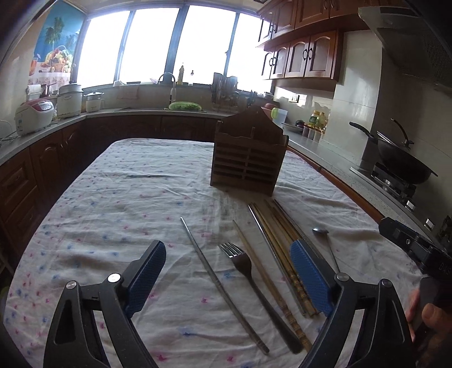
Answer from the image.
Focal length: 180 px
I want to know how far the slatted wooden utensil holder is from the camera. Answer in centimeters.
=> about 36.5 cm
Any idea how wide the slatted wooden utensil holder is? Answer in centimeters.
=> about 15.5 cm
what is distance of the wooden chopstick near (275, 293) to the camera
Answer in centimeters.
=> about 18.7 cm
